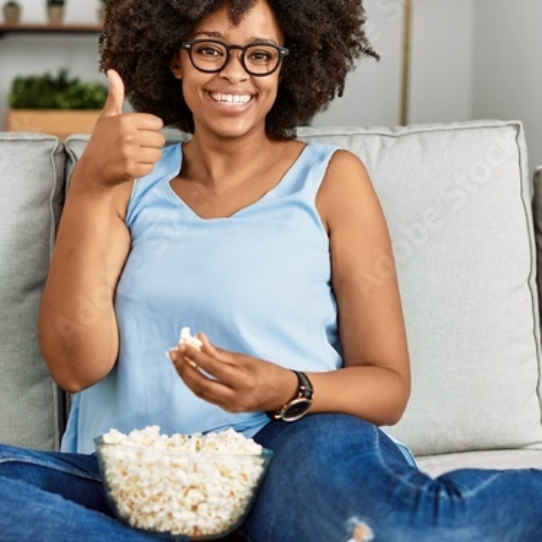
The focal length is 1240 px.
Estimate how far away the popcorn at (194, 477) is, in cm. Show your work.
Edges: (95, 451), (271, 457)
Actual size ≈ 17.2 cm
Size in the image = √((271 − 95)² + (457 − 451)²) = 176 px
Depth = focal length × actual size ÷ size in the image = 1240 × 17.2 ÷ 176 = 121.2 cm
